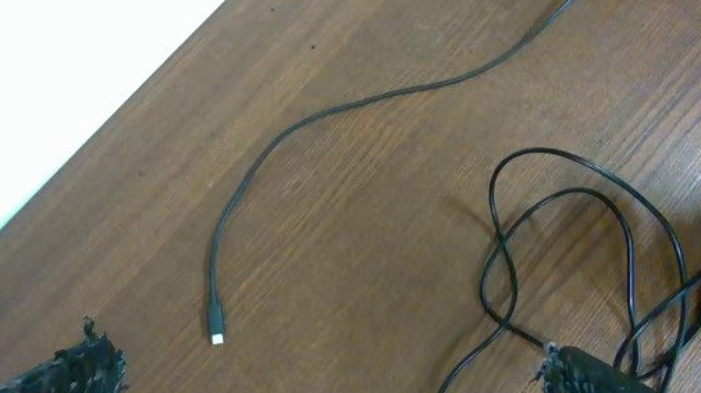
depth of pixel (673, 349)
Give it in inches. It's about 11.3 in away.
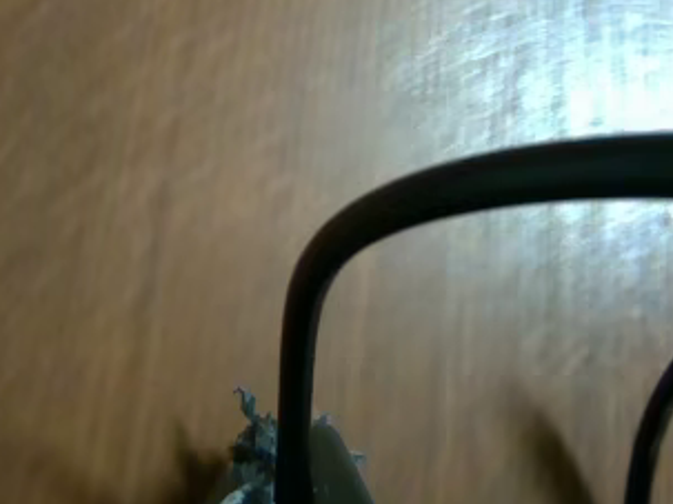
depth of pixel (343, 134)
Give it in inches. It's about 4.5 in away.
